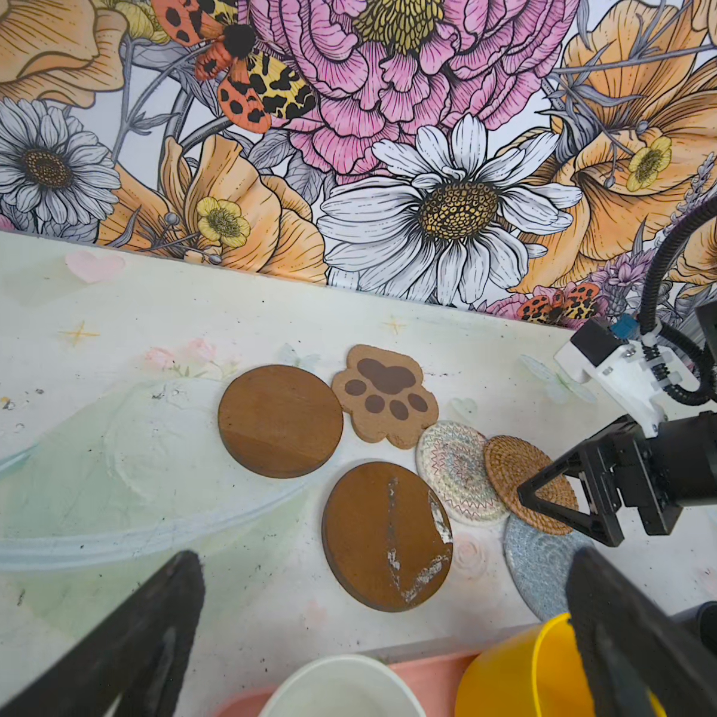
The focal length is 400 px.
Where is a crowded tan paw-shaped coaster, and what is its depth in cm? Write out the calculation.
Pixel: (380, 392)
Opposite edges: (358, 345), (413, 447)
Size in pixels = √((413 - 358)² + (447 - 345)²) = 116 px
True size ≈ 12.8 cm
Depth = focal length × true size / size in pixels = 400 × 12.8 / 116 = 44.1 cm
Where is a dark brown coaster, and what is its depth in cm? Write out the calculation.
Pixel: (388, 541)
Opposite edges: (337, 579), (435, 495)
Size in pixels = √((435 - 337)² + (579 - 495)²) = 129 px
True size ≈ 10.8 cm
Depth = focal length × true size / size in pixels = 400 × 10.8 / 129 = 33.5 cm
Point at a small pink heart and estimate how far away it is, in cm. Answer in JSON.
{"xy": [97, 267], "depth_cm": 42.0}
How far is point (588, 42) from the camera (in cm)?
41.7
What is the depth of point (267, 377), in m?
0.387
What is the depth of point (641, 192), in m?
0.551
